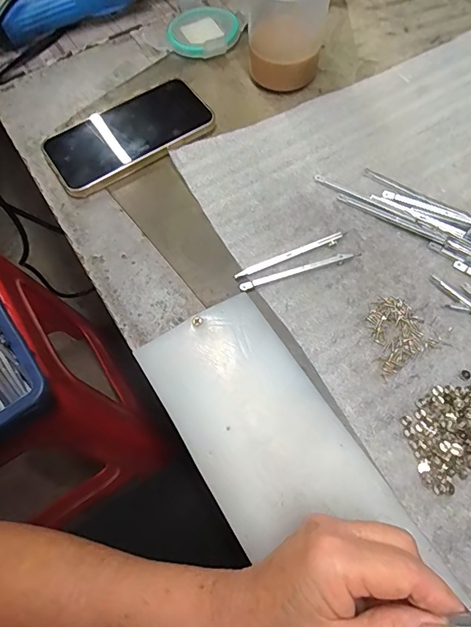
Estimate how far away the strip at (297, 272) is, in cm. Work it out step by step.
Edge pixels: (239, 289), (357, 255)
True span parallel to the image plane ≈ 9.3 cm
Span in the image = sqrt((357 - 239)^2 + (289 - 255)^2) = 123 px
Focal length ≈ 440 px
Depth = focal length * true span / span in the image = 440 * 9.3 / 123 = 33.3 cm
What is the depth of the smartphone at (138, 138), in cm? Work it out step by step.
Edge pixels: (55, 173), (199, 97)
True span parallel to the image plane ≈ 14.8 cm
Span in the image = sqrt((199 - 55)^2 + (173 - 97)^2) = 163 px
Depth = focal length * true span / span in the image = 440 * 14.8 / 163 = 40.0 cm
